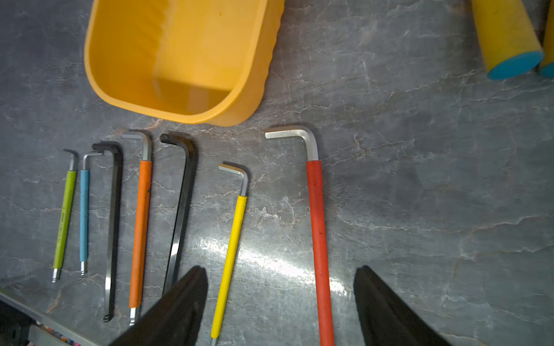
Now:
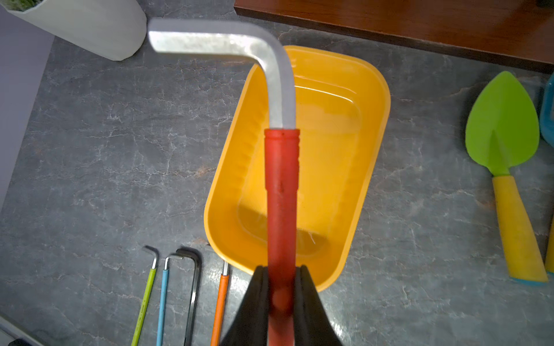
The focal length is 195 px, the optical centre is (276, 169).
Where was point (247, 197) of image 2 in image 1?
[167, 67]
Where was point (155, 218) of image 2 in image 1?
[72, 116]
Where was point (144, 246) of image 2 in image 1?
[63, 151]
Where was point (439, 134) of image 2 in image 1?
out of view
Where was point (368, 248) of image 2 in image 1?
[310, 97]
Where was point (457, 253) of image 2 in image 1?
[422, 79]
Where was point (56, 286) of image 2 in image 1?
out of view
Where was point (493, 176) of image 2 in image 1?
out of view
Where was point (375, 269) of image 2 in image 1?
[320, 120]
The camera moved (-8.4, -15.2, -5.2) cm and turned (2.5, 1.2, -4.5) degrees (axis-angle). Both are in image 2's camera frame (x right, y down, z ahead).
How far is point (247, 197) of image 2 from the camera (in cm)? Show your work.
In image 1: (167, 67)
Lens distortion: small, but non-square pixels can throw off triangulation
Estimated depth ≈ 28.4 cm
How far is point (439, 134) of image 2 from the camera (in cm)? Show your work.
In image 1: out of view, so can't triangulate
Estimated depth ≈ 24.7 cm
